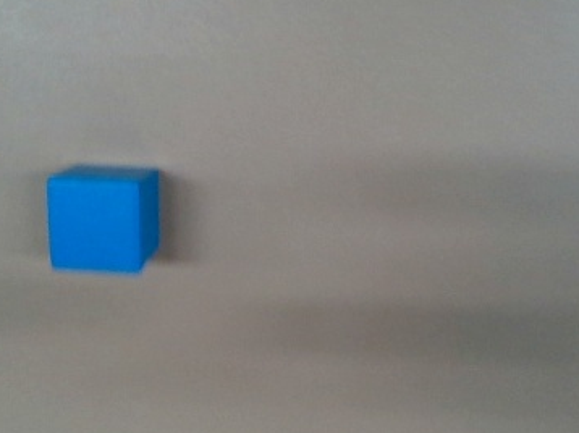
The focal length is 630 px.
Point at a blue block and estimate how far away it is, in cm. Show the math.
Location: (102, 207)
Endpoints: (47, 218), (159, 218)
Size in pixels = 159 - 47 = 112 px
Real size ≈ 6.0 cm
Distance = focal length · real size / size in pixels = 630 · 6.0 / 112 = 33.8 cm
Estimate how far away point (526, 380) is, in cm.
39.7
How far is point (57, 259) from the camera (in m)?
0.330
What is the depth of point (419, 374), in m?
0.398
